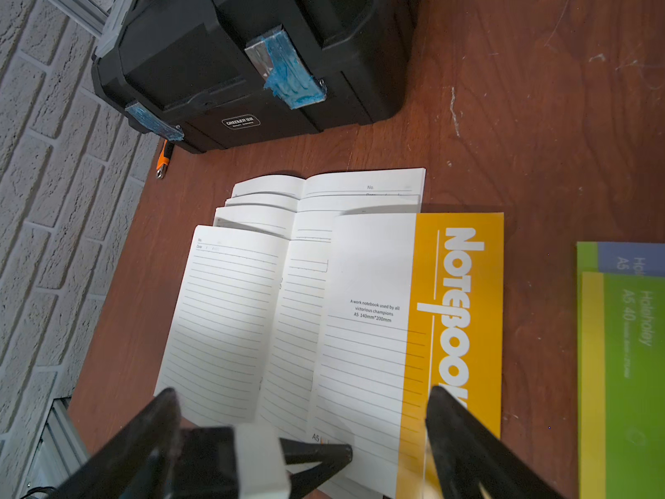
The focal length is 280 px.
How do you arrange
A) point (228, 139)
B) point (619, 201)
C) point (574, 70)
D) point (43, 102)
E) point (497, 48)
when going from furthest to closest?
point (43, 102), point (228, 139), point (497, 48), point (574, 70), point (619, 201)

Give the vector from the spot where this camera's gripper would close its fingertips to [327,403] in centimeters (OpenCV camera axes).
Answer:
(0.3, 8.0, 16.1)

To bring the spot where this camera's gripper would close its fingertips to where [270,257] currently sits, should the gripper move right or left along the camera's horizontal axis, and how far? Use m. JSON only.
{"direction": "left", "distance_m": 0.066}

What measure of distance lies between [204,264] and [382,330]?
24.3 cm

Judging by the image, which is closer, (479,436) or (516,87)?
(479,436)

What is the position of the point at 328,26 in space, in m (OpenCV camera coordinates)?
(-0.004, -0.154, 0.205)

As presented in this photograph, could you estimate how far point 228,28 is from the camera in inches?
8.68

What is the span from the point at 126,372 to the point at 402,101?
1.799 feet

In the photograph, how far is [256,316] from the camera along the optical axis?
31.4 centimetres

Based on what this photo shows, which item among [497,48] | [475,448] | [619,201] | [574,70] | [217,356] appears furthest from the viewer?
[217,356]

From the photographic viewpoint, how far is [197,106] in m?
0.322

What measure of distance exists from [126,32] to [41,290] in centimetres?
50.1

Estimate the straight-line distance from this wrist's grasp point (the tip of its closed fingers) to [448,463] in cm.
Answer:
4.5

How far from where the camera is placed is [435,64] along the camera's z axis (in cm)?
29.7

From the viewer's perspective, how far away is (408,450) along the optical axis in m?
0.220

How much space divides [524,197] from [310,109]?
0.703 ft

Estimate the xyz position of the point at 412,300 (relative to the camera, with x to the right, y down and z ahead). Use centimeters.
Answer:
(6.6, 4.0, 24.7)

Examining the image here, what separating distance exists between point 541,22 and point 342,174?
0.675ft

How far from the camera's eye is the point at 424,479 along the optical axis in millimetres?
211

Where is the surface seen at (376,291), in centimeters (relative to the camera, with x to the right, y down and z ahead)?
(3.9, 3.6, 26.2)

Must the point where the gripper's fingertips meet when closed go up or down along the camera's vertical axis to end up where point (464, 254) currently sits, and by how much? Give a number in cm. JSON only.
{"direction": "up", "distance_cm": 4.6}

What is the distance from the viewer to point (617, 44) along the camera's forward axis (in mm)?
226

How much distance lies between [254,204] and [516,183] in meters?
0.275

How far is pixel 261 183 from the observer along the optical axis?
1.190 feet

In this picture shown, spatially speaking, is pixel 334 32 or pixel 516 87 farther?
pixel 516 87

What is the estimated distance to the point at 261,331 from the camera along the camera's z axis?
1.015ft

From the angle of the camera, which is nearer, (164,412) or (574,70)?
(164,412)
